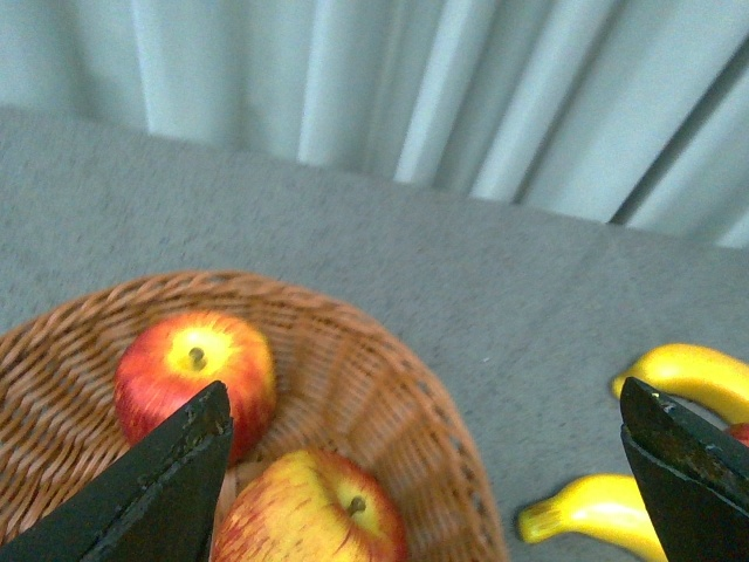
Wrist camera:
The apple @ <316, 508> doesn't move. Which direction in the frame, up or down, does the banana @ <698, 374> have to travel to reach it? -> down
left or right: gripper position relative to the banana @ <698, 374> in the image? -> left
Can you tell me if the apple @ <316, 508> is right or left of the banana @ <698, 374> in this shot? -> left
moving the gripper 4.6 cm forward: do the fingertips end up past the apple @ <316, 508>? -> yes
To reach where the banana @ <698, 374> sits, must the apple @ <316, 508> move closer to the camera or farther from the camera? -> farther
